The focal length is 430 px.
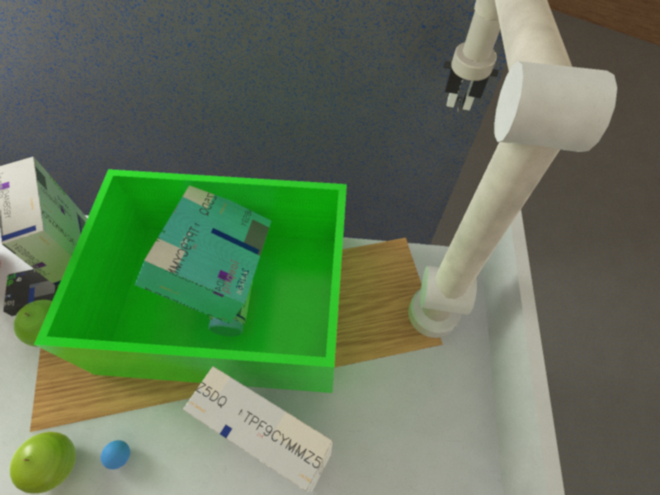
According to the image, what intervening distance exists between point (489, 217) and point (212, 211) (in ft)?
1.45

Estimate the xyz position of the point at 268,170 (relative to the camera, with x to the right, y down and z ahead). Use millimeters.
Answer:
(-173, -218, 1205)

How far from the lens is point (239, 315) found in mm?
714

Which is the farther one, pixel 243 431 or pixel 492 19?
pixel 492 19

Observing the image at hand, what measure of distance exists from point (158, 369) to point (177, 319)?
13.2 cm

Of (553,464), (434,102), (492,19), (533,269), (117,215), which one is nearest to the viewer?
(553,464)

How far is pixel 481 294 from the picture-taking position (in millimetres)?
795

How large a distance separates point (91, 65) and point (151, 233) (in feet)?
1.40

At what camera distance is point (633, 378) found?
1.48 metres

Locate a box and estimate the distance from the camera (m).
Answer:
(38, 219), 0.627 m

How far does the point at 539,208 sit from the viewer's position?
6.030ft

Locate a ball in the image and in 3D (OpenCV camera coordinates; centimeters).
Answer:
[115, 454], at (-31.4, 30.3, 62.3)

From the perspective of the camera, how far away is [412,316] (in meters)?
0.74

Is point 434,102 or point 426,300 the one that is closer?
point 426,300

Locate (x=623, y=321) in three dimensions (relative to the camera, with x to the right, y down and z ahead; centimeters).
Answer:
(109.0, 27.4, 158.7)

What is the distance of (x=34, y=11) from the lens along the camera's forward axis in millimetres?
845

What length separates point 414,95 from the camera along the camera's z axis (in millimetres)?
934

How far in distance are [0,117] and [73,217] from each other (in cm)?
61.2

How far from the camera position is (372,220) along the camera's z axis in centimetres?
137.5
